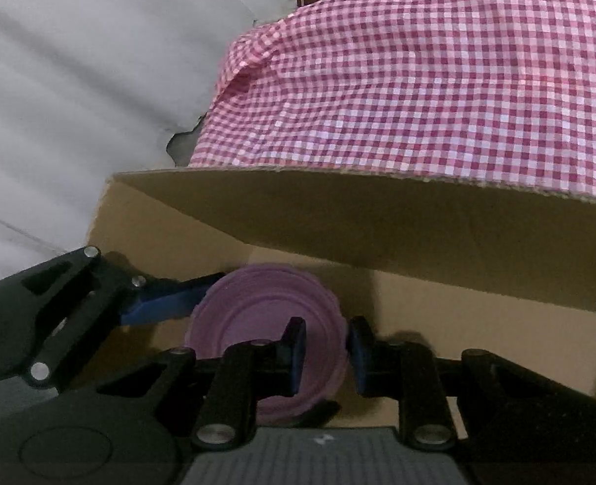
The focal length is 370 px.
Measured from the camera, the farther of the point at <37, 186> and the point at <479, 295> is the point at <37, 186>.
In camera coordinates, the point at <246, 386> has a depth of 77mm.
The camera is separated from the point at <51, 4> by 687mm.
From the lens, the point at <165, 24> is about 946mm away.
